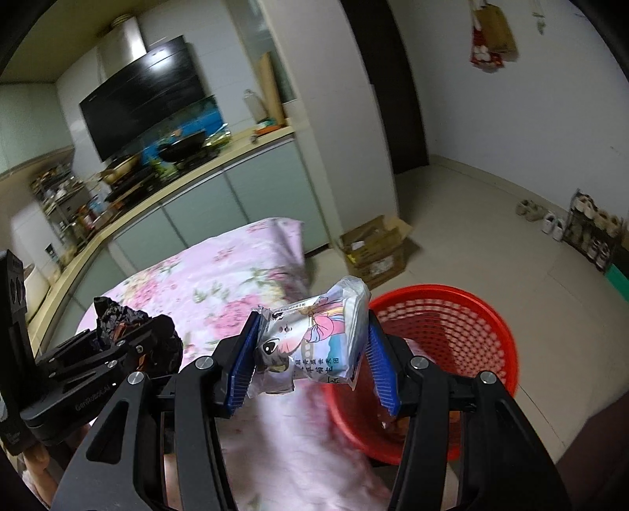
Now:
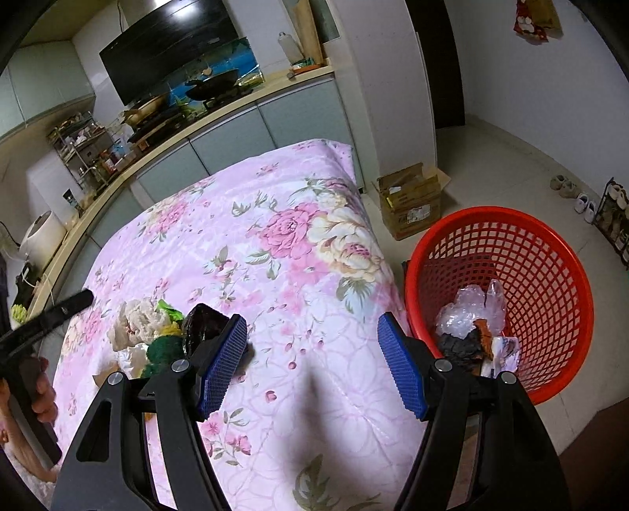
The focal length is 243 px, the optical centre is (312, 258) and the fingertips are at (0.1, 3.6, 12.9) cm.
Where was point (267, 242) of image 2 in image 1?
[219, 332]
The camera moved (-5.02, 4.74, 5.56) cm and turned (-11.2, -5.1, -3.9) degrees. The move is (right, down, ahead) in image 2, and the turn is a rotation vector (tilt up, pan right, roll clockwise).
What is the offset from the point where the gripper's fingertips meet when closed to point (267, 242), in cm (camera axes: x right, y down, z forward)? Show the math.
Match in image 1: (219, 332)
Lens distortion: too large to triangulate
Estimated depth ≈ 25.7 cm
Right of the camera = (x − centre x) × depth ÷ focal length = (267 − 312) × 25.7 ÷ 243 = -4.8 cm
Down from the camera = (y − centre y) × depth ÷ focal length = (242 − 258) × 25.7 ÷ 243 = -1.7 cm
From the fingertips = (right, down, depth) − fingertips = (-4.8, -1.7, 25.7) − (0.1, 3.6, 12.9) = (-4.9, -5.3, 12.8) cm
Would closing now pinch that exact spot? no
